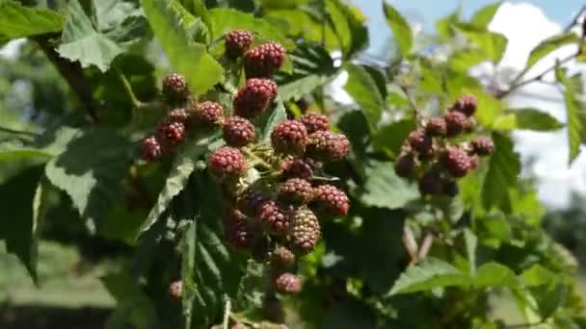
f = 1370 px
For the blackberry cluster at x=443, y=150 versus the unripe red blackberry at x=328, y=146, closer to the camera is the unripe red blackberry.
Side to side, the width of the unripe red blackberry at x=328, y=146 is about 1.6 cm.
